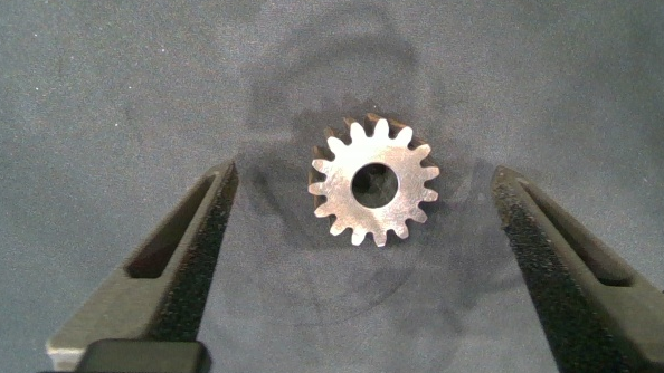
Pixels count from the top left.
Depth estimate for the loose planetary gear at x=375, y=184, please. (Unit: cm) Round it. Write numbers in words.
Answer: Thirteen centimetres
Compute the depth of pixel x=383, y=256 in camera coordinates. (Unit: cm) Round it. Write numbers in words.
Answer: Fifteen centimetres
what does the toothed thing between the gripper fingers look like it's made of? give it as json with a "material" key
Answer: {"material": "metal"}
What is the depth value of pixel x=125, y=76 (cm)? Round it. Write numbers in words.
Answer: Thirteen centimetres
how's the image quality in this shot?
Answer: a bit grainy and soft
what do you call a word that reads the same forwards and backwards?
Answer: it's called a palindrome.
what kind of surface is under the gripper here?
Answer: it's a flat, dark grey surface with some smudges and faint marks on it.
Please estimate how far pixel x=383, y=256 lies from the loose planetary gear at x=375, y=184. (Unit: cm) Round it. Write numbers in words.
Answer: Four centimetres
